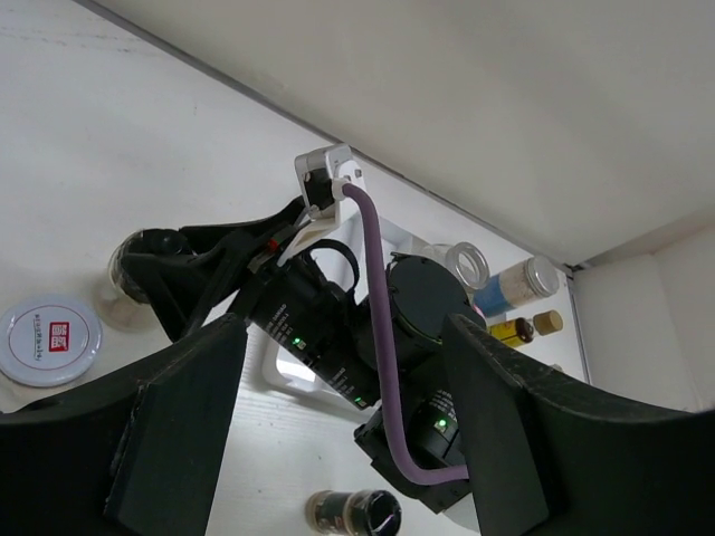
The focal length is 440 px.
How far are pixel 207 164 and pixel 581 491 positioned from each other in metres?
0.532

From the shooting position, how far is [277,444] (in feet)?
1.470

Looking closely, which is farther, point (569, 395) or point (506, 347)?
point (506, 347)

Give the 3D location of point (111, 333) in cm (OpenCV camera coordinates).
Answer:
(-22.8, 5.4, 39.6)

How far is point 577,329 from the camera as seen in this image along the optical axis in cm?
89.8

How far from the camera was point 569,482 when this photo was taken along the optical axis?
6.3 centimetres

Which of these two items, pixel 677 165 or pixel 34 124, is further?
pixel 677 165

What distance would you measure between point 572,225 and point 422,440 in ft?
2.436

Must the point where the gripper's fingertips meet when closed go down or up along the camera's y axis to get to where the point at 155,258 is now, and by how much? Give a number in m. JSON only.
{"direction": "up", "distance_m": 0.027}

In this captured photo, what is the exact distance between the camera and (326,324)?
0.942 feet

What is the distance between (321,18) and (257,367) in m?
0.415

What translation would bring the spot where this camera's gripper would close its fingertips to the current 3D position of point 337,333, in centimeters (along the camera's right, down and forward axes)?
(-0.9, 2.2, 13.8)

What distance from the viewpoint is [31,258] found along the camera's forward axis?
381mm

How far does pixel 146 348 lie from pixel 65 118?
0.252 metres

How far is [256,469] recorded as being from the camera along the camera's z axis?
0.427 meters

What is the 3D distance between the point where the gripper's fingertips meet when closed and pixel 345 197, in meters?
0.122

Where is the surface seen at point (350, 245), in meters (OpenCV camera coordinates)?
(-0.014, -0.040, 0.603)

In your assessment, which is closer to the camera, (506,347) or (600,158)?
(506,347)

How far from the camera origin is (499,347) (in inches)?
4.30

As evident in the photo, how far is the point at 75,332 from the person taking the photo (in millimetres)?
299

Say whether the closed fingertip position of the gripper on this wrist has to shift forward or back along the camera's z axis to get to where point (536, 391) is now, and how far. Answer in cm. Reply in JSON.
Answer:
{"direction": "back", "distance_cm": 6.8}

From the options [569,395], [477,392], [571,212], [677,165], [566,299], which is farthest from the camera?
[566,299]

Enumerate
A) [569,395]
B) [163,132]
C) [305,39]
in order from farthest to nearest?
[305,39]
[163,132]
[569,395]

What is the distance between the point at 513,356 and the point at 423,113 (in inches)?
23.30

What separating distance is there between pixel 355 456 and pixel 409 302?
31.9cm

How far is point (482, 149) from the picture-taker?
69.3 cm

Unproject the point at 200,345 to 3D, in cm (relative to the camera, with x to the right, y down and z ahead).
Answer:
(-4.0, 1.8, 10.9)
